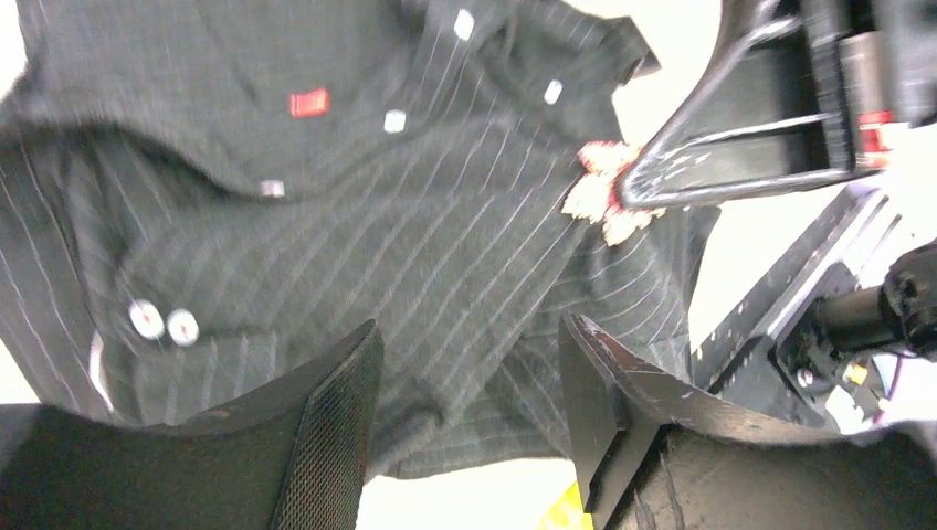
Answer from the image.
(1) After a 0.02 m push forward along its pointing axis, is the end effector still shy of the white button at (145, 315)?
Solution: Yep.
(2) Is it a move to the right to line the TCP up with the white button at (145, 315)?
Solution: Nope.
